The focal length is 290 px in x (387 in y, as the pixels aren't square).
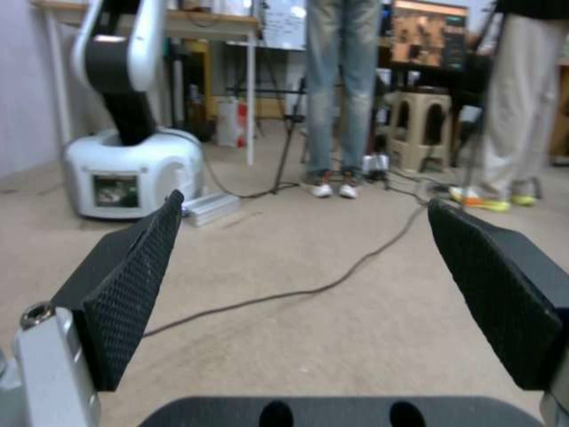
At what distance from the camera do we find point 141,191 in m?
1.060

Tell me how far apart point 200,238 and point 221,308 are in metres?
0.353

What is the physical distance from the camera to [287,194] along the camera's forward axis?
1451mm

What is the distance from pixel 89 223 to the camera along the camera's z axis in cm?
109.9

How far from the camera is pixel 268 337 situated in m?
0.662

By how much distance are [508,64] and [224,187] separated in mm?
1349

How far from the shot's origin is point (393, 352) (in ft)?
2.092

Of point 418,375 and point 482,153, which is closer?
point 418,375

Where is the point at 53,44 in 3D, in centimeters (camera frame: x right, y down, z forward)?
(-129.4, -71.7, 158.5)

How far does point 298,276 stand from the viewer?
868 mm

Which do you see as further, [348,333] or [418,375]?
[348,333]

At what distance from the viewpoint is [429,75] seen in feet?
6.004

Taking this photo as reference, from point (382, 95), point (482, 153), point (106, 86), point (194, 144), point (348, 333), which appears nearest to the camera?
point (348, 333)

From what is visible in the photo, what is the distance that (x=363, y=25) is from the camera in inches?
48.67

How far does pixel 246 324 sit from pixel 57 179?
1382mm

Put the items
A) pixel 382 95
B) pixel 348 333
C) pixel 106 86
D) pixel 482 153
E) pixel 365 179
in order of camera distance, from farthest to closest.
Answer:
pixel 382 95
pixel 365 179
pixel 482 153
pixel 106 86
pixel 348 333

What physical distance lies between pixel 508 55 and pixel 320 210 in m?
0.942

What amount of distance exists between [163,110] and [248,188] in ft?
4.114

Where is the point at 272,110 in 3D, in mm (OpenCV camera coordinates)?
(-155, -971, 3551)

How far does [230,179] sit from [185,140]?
41.3 cm

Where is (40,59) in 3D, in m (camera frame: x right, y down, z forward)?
(-1.368, -0.658, 1.592)

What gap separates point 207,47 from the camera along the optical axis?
3.194m

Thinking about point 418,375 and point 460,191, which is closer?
point 418,375
